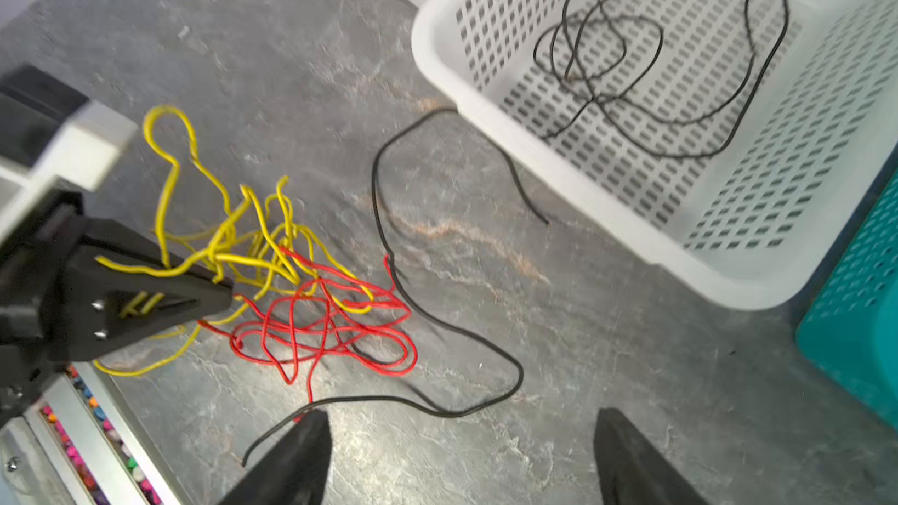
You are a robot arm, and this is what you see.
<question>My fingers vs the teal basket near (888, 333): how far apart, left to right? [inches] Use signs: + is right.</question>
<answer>8.3</answer>
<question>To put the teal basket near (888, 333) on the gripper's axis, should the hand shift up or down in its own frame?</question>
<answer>down</answer>
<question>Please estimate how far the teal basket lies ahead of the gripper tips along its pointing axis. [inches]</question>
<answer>2.9</answer>
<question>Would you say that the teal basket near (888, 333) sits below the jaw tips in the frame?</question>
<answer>no</answer>
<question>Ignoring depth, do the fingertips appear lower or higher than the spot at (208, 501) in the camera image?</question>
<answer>higher</answer>
